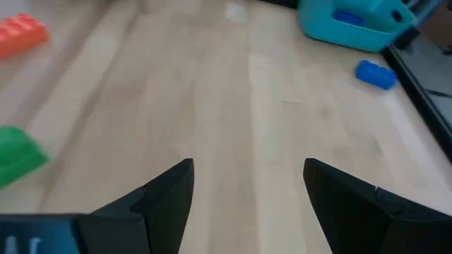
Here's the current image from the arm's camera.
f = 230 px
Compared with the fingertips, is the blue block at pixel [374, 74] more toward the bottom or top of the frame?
The blue block at pixel [374, 74] is closer to the top edge than the fingertips.
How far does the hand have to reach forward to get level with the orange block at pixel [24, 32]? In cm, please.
19.1 centimeters in the pointing direction.
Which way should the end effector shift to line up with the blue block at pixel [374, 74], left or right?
Right, I think.
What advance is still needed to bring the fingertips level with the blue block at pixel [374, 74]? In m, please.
0.298 meters in the pointing direction.
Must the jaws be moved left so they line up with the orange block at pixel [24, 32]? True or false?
True
